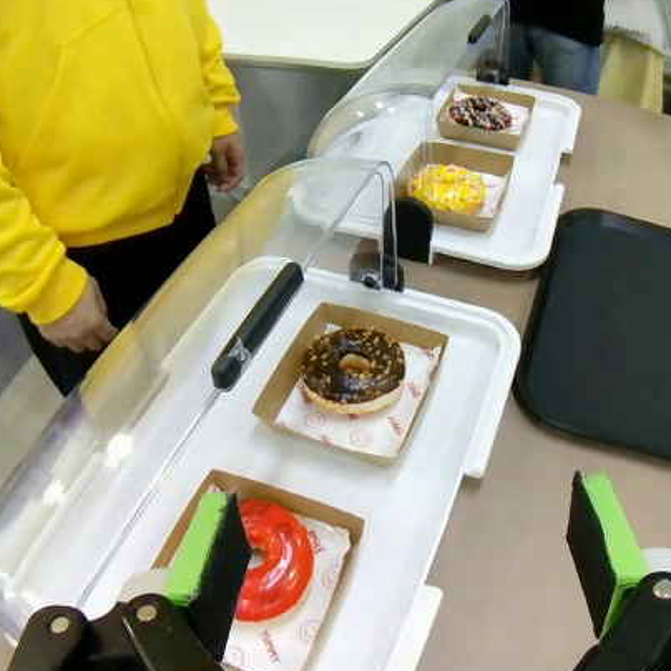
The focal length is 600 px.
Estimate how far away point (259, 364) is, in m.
0.563
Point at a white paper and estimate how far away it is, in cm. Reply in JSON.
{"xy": [377, 432], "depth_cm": 50.7}
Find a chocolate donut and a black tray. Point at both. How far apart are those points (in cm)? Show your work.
Chocolate donut: pixel (351, 366), depth: about 52.9 cm
Black tray: pixel (643, 361), depth: about 55.9 cm
Difference in the image plane: about 29.2 cm
Depth difference = 55.9 - 52.9 = 3.0 cm
Total distance = sqrt(difference in the image plane^2 + depth difference^2) = sqrt(29.2^2 + 3.0^2) = 29.4 cm
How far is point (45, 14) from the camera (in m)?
0.491
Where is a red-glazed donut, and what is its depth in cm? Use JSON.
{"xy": [273, 585], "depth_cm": 38.4}
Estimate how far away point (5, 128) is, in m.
0.534
